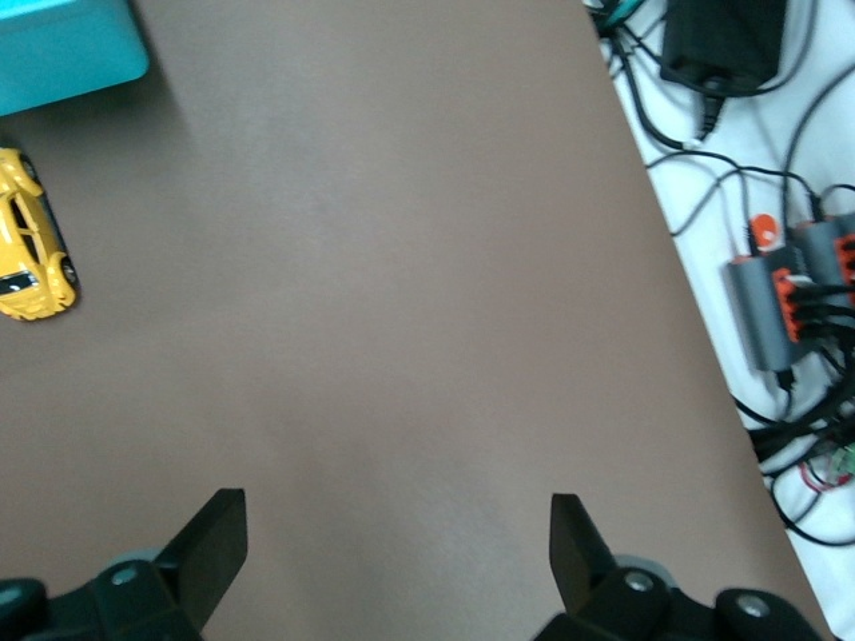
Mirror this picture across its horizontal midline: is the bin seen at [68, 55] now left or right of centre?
left
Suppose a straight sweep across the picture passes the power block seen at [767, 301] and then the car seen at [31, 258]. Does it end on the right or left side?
left
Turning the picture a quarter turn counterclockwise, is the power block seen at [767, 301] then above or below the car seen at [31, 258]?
above
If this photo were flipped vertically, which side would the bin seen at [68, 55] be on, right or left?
left
